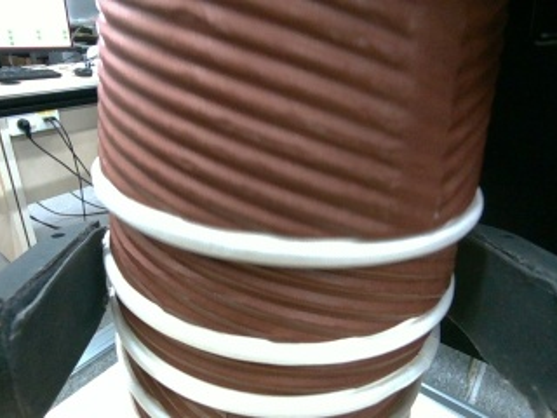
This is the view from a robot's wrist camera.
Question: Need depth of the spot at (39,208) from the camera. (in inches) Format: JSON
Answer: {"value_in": 65.3}

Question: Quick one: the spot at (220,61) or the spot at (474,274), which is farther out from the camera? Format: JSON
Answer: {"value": "spot at (474,274)"}

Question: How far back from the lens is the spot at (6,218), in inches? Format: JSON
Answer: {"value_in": 51.1}

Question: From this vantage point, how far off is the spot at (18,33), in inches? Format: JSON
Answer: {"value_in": 54.2}

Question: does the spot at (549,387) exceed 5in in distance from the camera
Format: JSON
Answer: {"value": false}

